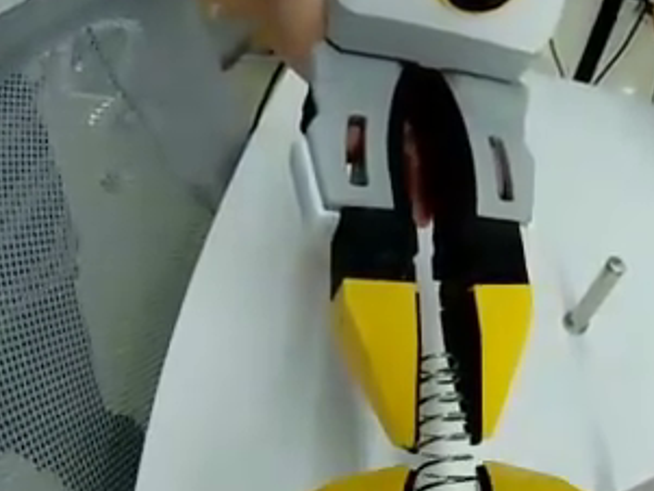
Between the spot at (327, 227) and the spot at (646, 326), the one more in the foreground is the spot at (327, 227).
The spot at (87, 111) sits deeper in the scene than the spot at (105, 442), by 1.4 in.
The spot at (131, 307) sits 10.2 in from the camera.
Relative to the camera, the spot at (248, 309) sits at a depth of 10.1 in.
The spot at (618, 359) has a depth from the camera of 9.0 in.
